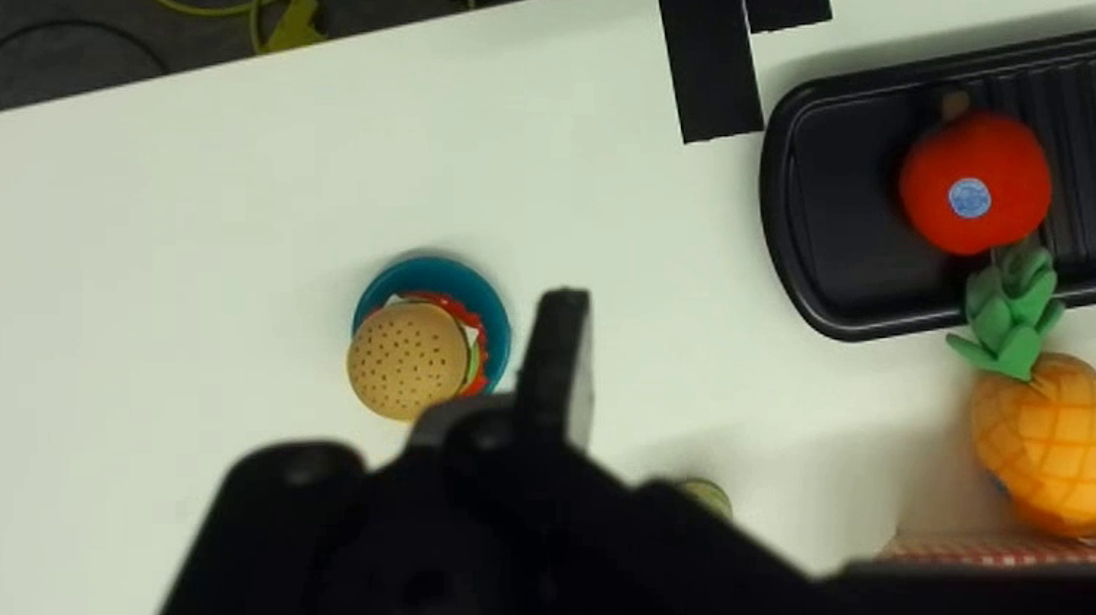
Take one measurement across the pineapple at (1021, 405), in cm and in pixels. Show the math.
Physical size ≈ 7.1 cm
Edge pixels: (975, 429), (1092, 370)
Apparent size = √((1092 - 975)² + (429 - 370)²) = 131 px
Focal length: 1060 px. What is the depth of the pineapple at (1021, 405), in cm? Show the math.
Depth = focal length · physical size / apparent size = 1060 · 7.1 / 131 = 57.5 cm
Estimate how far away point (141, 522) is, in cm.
68.1
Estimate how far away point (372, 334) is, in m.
0.614
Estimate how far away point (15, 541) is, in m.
0.688
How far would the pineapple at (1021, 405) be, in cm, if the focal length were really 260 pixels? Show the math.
Depth = focal length · physical size / apparent size = 260 · 7.1 / 131 = 14.1 cm
